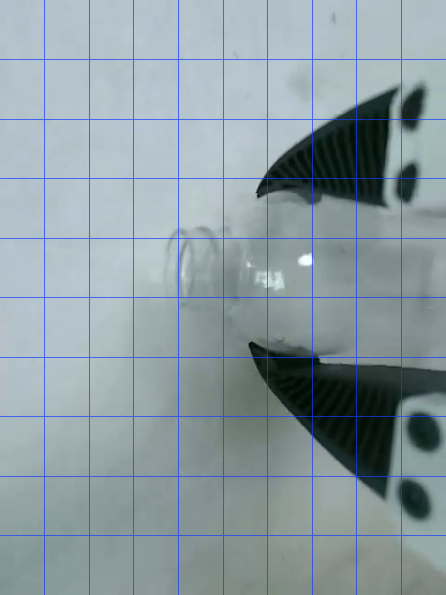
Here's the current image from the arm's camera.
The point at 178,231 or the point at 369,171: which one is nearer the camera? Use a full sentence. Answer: Of the point at 178,231 and the point at 369,171, the one in front from the camera's view is the point at 369,171.
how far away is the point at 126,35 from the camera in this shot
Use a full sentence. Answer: The distance from the camera to the point at 126,35 comes out to 0.109 m.
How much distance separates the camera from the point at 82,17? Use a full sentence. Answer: By my estimate, the point at 82,17 is 0.105 m from the camera.
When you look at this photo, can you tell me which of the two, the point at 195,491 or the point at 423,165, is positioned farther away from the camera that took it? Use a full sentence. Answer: Of the point at 195,491 and the point at 423,165, the one sitting further away is the point at 195,491.
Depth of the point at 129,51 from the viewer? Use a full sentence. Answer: In camera coordinates, the point at 129,51 has a depth of 0.110 m.
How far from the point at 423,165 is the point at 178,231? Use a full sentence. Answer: The real-world distance between the point at 178,231 and the point at 423,165 is approximately 0.064 m.
